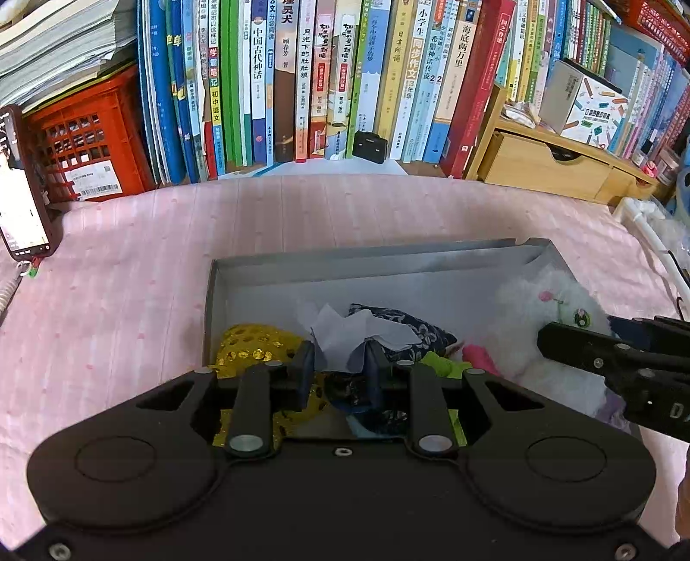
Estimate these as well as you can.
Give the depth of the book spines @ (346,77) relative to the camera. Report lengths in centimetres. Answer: About 29.5 centimetres.
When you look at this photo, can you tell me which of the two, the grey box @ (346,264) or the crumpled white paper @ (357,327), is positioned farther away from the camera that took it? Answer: The grey box, by depth.
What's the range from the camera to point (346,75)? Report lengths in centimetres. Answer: It's 29.2 centimetres away.
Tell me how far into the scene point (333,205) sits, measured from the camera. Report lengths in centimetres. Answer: The camera is 31.0 centimetres from point (333,205).
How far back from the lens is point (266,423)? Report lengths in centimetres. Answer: About 6.7 centimetres from the camera.
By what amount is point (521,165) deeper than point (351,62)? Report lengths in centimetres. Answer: Around 6.0 centimetres, I think.
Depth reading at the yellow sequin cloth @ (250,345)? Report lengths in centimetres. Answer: The yellow sequin cloth @ (250,345) sits about 16.6 centimetres away.
